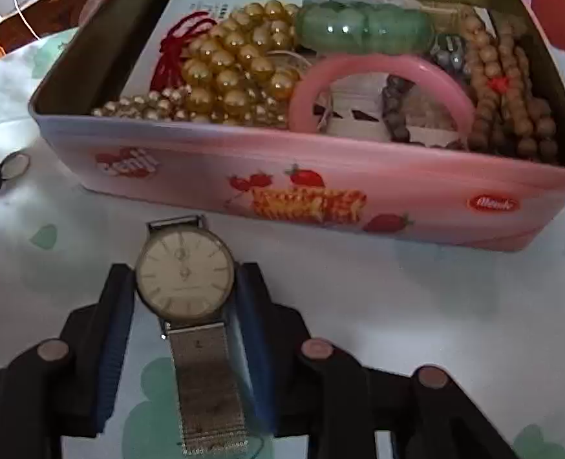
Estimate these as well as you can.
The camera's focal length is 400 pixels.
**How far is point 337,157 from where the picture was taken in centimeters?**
10.7 cm.

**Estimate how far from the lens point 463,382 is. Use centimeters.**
11.1 cm.

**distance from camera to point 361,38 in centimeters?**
14.2 cm.

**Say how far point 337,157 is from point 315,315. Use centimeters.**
5.0 cm.

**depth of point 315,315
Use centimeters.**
12.6 cm.

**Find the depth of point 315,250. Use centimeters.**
13.7 cm.

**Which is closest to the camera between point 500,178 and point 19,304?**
Point 500,178.

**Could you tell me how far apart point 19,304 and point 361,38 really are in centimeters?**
16.9 cm.

